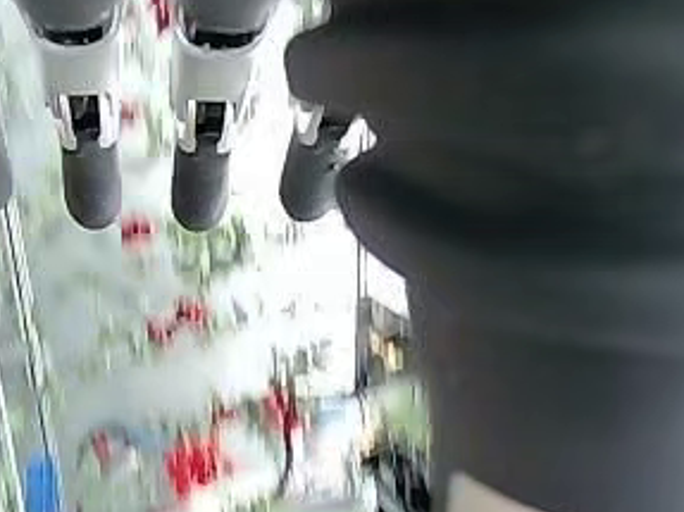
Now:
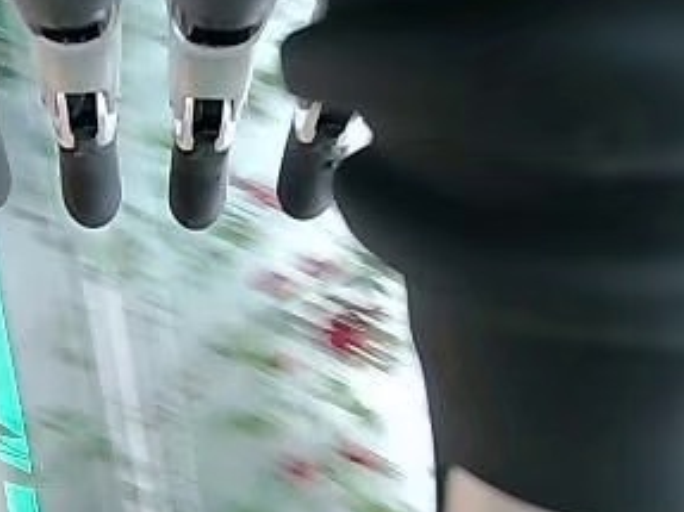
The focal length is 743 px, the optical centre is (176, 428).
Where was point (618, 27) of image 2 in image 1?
on the gripper
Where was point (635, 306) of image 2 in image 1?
on the gripper
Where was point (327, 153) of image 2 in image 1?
on the gripper
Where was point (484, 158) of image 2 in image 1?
on the gripper
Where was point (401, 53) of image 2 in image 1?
on the gripper
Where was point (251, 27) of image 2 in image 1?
on the gripper
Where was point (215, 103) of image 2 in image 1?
on the gripper
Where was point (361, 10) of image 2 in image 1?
on the gripper
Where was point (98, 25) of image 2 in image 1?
on the gripper
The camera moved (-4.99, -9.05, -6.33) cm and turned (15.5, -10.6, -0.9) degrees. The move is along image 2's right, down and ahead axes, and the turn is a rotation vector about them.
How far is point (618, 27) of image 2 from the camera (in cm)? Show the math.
Match in image 1: it moves with the camera, so can't triangulate
Depth by eye ≈ 5.1 cm
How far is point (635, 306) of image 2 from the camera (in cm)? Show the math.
Match in image 1: it moves with the camera, so can't triangulate
Depth by eye ≈ 6.4 cm
